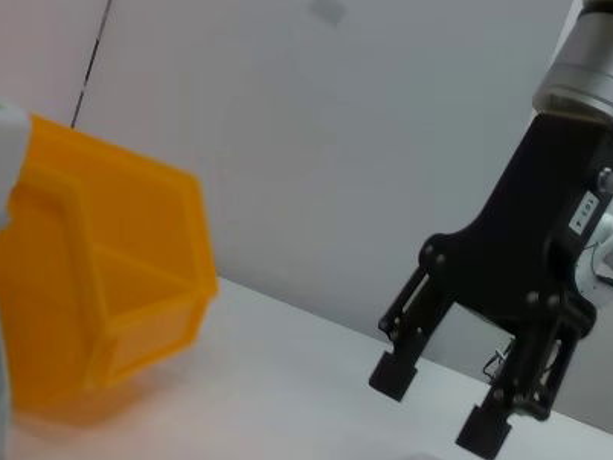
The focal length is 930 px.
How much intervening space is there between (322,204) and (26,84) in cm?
27.7

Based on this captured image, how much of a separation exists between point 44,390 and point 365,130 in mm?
466

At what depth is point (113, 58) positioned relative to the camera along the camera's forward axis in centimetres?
88.0

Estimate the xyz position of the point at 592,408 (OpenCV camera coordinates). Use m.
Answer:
(0.710, 0.446, 2.309)

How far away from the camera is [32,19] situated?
77.0 cm

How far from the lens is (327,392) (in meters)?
0.628

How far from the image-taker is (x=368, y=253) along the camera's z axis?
2.793ft

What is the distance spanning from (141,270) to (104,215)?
41 millimetres

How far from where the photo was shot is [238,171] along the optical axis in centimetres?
86.7

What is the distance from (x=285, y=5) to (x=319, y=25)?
0.036 m

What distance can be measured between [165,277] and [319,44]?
36.7 cm

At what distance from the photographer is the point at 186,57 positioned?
34.07 inches

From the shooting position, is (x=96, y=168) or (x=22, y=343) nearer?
(x=22, y=343)

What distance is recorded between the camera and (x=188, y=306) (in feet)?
1.709

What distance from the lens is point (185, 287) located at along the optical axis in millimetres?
542

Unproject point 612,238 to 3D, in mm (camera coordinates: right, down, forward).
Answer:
(608, 17, 1842)

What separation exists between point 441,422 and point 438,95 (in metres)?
0.313

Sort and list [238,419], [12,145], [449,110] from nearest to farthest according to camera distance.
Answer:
1. [12,145]
2. [238,419]
3. [449,110]

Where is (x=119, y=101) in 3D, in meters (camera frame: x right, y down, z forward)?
(-0.176, -0.122, 0.883)

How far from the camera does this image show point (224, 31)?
33.69 inches

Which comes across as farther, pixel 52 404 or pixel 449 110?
pixel 449 110

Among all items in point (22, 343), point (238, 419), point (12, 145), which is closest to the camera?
point (12, 145)

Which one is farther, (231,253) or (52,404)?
(231,253)
